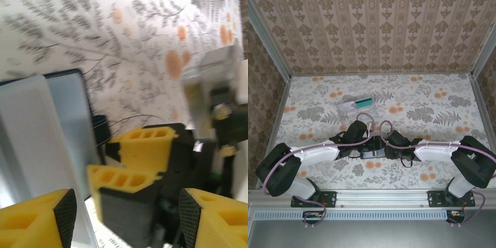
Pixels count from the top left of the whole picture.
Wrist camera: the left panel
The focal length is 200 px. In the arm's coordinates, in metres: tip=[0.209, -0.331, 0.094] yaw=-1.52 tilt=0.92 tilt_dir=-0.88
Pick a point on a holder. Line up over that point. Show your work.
Holder: pixel (62, 114)
Spot straight below the gripper: (56, 177)
Gap right in the image ≈ 0.004 m
Gap up in the image ≈ 0.045 m
Image right, in the arm's axes = (cos(yaw), sin(yaw)) = (cos(-1.52), sin(-1.52)) = (0.051, -0.999)
Image up, in the arm's axes = (-sin(yaw), cos(yaw)) = (0.999, 0.051)
Move = gap right * image right + gap up * image up = 0.004 * (0.051, -0.999) + 0.045 * (0.999, 0.051) = (0.045, -0.002) m
Target = tip + move = (0.209, -0.331) + (0.045, -0.002) = (0.254, -0.333) m
Distance to move = sqrt(0.045^2 + (-0.002)^2) = 0.045 m
Lined up before the move (within 0.02 m)? 0.045 >= 0.02, so no
